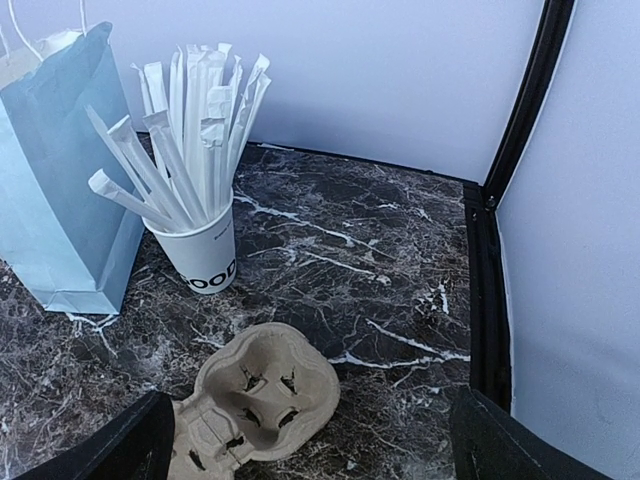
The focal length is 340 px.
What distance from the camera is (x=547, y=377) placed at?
0.869ft

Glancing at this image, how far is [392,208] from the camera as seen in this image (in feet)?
1.49

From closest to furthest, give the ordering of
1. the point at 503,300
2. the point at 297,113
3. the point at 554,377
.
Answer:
the point at 554,377, the point at 503,300, the point at 297,113

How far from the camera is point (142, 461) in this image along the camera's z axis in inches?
2.95

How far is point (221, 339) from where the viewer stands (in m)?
0.33

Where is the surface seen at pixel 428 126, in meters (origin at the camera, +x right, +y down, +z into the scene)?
(0.180, -0.175, 0.485)

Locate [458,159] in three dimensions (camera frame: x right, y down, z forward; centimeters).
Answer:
(23.8, -13.1, 50.8)

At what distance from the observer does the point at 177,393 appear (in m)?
0.28

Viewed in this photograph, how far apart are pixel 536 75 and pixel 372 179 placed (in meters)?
0.28

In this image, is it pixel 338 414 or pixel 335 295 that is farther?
pixel 335 295

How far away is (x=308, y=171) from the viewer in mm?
505

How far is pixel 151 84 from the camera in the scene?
222 mm

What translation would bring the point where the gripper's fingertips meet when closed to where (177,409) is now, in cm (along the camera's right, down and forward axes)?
(-10.6, 8.2, 14.1)

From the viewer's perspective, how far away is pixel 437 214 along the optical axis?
447 millimetres

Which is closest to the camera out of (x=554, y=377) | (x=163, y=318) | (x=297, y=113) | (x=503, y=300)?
(x=554, y=377)

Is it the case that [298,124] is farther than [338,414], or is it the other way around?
[298,124]

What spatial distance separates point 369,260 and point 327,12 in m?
0.34

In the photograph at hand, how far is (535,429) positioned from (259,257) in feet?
1.17

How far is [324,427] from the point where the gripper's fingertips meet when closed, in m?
0.21

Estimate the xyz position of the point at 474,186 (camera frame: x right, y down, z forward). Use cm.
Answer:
(27.0, -8.9, 51.7)

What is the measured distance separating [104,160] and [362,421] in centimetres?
35.9

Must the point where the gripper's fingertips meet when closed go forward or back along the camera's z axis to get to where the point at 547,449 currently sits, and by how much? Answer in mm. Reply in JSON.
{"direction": "back", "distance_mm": 39}

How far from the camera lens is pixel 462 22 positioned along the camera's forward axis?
35.8 centimetres

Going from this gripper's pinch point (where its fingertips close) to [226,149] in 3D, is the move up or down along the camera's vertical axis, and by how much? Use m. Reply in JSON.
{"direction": "up", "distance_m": 0.114}

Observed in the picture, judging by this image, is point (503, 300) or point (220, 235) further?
point (503, 300)

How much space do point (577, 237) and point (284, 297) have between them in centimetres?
31.3

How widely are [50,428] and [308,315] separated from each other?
304 mm
